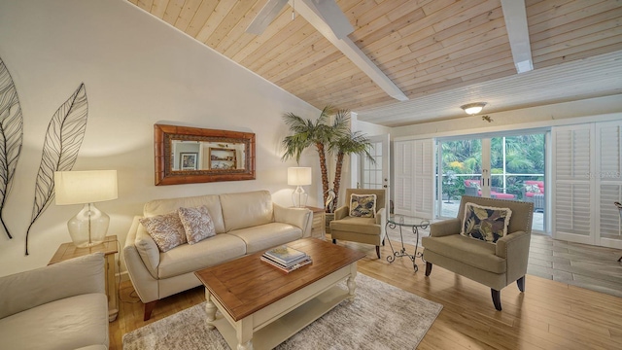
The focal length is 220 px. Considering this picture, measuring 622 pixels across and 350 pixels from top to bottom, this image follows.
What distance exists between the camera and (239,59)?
10.9 feet

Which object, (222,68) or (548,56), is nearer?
(548,56)

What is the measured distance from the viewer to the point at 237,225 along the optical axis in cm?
303

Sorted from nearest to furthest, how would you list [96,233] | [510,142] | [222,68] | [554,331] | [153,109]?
[554,331] → [96,233] → [153,109] → [222,68] → [510,142]

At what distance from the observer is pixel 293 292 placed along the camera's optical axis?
60.4 inches

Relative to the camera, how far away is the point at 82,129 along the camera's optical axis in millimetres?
2311

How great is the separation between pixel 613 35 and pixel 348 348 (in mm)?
3734

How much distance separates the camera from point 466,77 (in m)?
2.98

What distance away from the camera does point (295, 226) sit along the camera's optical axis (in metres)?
3.16

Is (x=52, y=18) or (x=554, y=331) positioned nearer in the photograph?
(x=554, y=331)

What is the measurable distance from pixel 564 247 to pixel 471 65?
323cm

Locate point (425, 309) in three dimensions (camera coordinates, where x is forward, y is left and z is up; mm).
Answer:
(1995, -1032, -1216)

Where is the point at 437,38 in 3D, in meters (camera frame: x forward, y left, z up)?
(2.46, -1.41, 1.52)

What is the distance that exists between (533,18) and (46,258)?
5.26 m

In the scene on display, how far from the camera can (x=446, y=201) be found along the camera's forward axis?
554cm

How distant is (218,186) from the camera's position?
10.8 feet

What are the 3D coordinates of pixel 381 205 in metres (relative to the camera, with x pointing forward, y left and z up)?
(3.53, -1.13, -0.49)

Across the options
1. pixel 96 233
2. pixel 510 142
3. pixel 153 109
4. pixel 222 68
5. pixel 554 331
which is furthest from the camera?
pixel 510 142

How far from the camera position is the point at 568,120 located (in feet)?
11.9

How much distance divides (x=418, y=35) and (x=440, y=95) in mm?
1460

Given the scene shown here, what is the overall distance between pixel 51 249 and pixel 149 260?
3.97 feet

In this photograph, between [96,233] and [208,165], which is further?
[208,165]

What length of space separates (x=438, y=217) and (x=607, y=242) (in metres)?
2.48
